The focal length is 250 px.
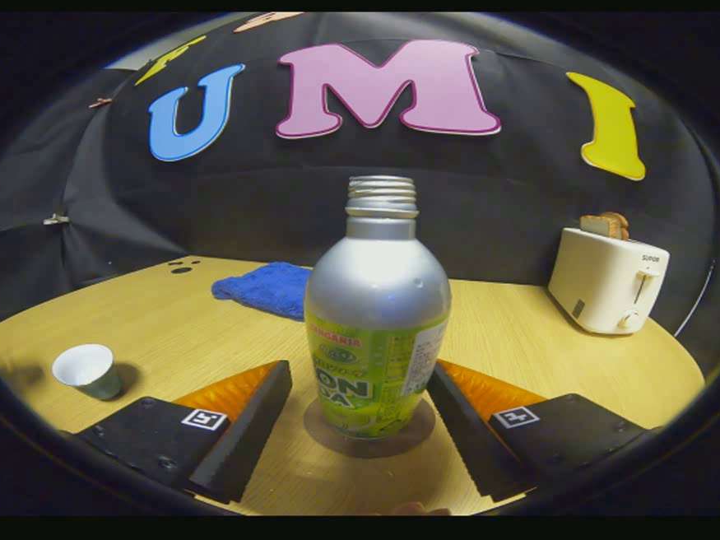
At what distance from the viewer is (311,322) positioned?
9.5cm

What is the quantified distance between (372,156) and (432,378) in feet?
1.17

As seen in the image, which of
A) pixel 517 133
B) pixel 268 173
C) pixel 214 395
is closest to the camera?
pixel 214 395

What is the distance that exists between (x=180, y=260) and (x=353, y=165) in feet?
1.74

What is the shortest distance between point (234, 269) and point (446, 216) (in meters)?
0.42

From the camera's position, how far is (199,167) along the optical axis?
0.41 m

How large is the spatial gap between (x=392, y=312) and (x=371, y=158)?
350 millimetres

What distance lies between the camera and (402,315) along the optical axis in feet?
0.27

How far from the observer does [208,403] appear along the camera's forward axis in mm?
77

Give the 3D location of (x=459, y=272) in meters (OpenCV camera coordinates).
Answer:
(0.182, 0.004, 0.431)

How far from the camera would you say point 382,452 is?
0.11m

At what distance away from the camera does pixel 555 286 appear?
32.9 cm

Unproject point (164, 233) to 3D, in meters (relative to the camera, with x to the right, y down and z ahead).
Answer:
(-0.561, -0.133, 0.534)

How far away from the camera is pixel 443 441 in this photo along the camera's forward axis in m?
0.12

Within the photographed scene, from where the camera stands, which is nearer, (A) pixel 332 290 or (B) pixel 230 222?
(A) pixel 332 290

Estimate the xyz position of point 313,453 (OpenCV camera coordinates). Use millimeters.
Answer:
(-30, 134, 114)

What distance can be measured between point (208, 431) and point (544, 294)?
51.0cm

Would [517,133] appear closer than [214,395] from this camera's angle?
No

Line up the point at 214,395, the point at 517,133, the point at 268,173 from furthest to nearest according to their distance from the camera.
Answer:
the point at 268,173
the point at 517,133
the point at 214,395

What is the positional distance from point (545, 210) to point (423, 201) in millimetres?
222

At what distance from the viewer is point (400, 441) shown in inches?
4.75

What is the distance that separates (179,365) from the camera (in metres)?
0.18

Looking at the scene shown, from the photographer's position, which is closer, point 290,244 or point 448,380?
point 448,380
